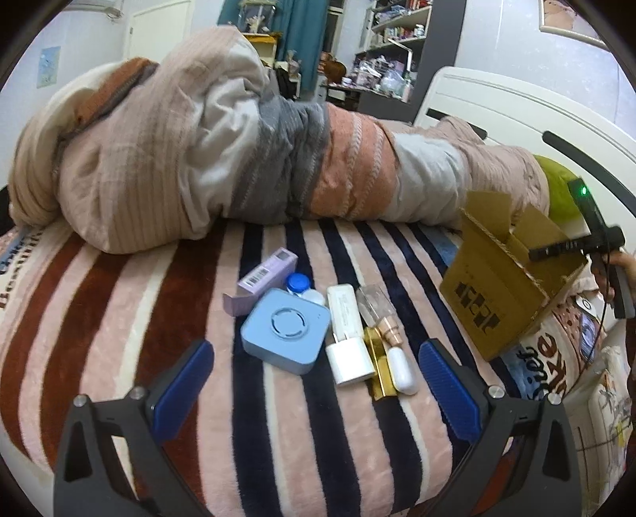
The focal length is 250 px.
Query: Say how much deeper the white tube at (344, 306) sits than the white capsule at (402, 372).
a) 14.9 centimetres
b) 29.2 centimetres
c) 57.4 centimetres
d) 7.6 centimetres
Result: d
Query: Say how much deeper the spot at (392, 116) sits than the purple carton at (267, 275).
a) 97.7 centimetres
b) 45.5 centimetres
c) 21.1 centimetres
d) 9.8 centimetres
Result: a
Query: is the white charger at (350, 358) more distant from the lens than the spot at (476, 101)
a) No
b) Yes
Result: a
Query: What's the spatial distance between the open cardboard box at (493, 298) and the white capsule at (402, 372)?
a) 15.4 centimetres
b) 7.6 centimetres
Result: a
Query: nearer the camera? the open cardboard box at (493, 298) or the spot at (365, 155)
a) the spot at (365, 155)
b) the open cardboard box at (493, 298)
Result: b
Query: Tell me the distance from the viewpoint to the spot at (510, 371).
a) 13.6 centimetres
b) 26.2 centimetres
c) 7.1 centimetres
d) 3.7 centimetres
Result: b
